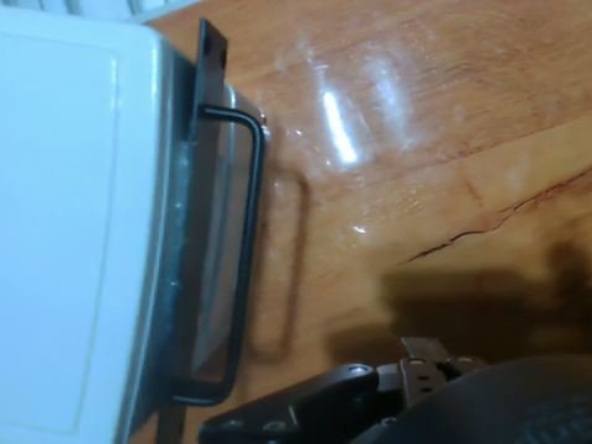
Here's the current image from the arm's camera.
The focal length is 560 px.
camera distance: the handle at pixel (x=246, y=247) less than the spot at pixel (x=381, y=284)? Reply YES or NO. YES
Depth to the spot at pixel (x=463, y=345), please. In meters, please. 0.399 m
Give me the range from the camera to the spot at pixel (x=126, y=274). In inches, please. 8.5 in
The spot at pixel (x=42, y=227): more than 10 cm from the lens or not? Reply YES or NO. YES
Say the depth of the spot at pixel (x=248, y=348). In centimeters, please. 41.9 cm
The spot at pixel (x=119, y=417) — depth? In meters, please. 0.221 m
